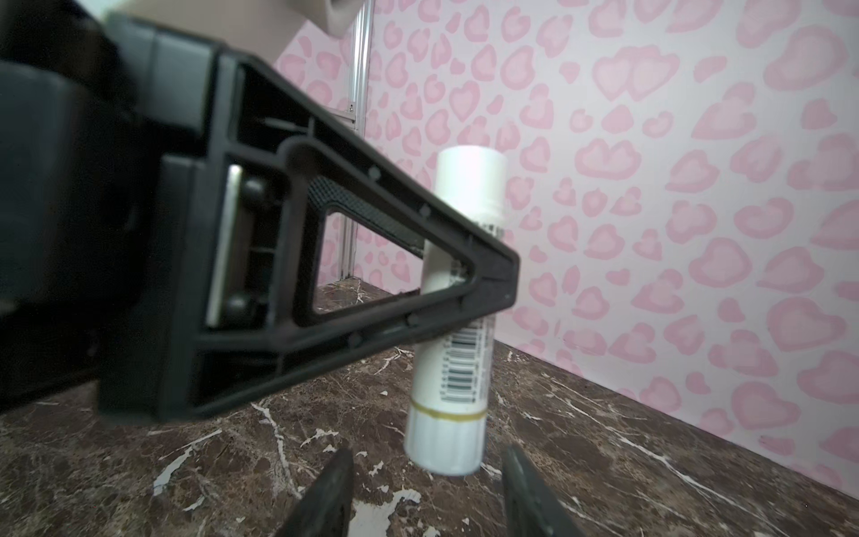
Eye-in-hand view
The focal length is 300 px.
**I want to know how far the white glue stick seen at column 445, row 426 is from the camera.**
85 millimeters

**Robot, how far up or down in your own frame do you need to shift to line up with the white glue stick seen at column 445, row 426?**
13 millimeters up

**By how much, and which way, is the white glue stick seen at column 445, row 426 off to the side of the gripper?**
6 millimeters to the right

